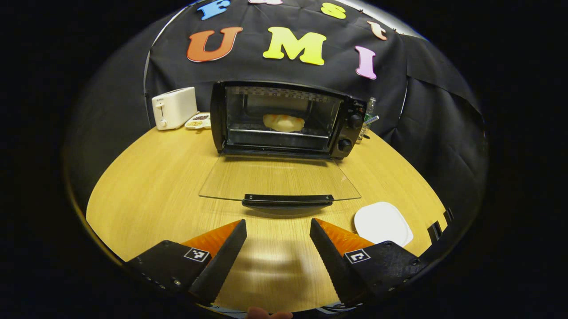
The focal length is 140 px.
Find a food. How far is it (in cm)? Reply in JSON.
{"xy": [282, 123], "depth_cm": 30.3}
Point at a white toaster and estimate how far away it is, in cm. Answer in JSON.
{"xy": [174, 105], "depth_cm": 34.5}
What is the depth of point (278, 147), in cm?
32.0
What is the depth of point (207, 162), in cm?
29.5
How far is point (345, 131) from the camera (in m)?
0.294
